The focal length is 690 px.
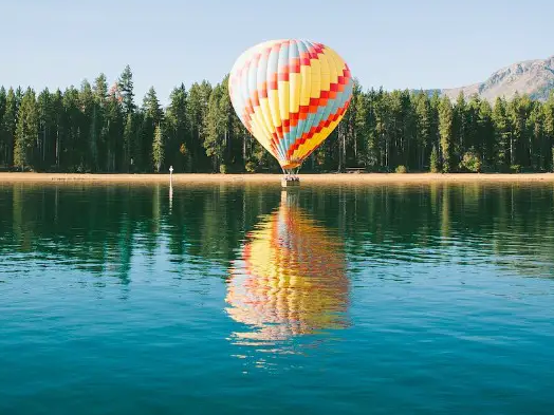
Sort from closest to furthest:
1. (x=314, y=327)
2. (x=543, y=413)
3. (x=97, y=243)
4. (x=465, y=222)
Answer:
1. (x=543, y=413)
2. (x=314, y=327)
3. (x=97, y=243)
4. (x=465, y=222)

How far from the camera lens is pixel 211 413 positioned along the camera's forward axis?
1263 centimetres

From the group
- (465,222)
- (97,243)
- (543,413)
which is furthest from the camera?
(465,222)

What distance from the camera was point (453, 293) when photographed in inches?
943

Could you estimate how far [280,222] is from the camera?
50.1 m

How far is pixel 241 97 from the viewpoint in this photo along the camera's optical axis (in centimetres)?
7667

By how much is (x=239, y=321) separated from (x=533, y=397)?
8897 mm

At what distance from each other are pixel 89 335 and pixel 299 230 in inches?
1058

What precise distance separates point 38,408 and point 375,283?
15294mm

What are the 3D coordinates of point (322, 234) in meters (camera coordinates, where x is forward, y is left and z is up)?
(42.35, -2.84, -1.68)

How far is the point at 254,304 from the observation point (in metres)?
22.2

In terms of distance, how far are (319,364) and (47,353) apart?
6556 millimetres

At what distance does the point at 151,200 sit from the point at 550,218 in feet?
138

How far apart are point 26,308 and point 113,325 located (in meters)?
3.93

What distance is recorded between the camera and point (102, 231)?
4422 cm

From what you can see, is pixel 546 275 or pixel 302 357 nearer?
pixel 302 357

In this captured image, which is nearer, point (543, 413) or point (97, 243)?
point (543, 413)

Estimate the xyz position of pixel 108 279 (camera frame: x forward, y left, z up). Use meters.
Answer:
(27.14, 6.60, -2.80)

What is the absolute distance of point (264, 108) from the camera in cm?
7414

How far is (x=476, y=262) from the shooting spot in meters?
31.3

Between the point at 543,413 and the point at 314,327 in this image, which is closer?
the point at 543,413

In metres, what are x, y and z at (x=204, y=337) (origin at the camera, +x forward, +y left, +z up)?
(18.05, 1.88, -3.37)

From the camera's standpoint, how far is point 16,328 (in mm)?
19117
